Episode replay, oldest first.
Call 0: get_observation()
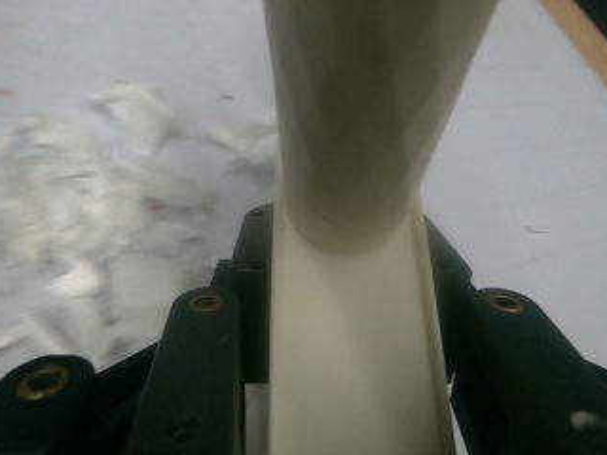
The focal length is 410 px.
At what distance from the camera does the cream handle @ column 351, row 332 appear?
2.9 in
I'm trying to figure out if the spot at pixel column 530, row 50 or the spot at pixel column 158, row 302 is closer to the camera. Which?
the spot at pixel column 158, row 302
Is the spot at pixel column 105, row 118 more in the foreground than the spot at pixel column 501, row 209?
yes
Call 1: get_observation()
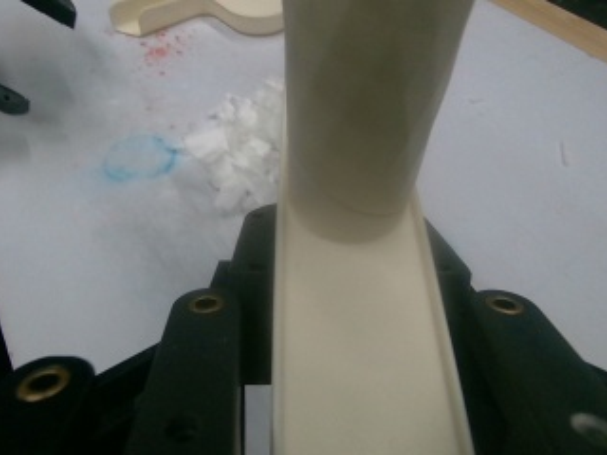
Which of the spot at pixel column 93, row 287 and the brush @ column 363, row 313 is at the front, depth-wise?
the brush @ column 363, row 313
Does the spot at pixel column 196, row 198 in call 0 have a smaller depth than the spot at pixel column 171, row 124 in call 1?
yes
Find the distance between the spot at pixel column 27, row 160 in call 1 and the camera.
10.9 in
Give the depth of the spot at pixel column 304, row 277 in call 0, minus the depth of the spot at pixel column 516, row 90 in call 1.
-10.2 in
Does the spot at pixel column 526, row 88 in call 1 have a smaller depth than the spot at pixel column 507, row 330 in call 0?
no
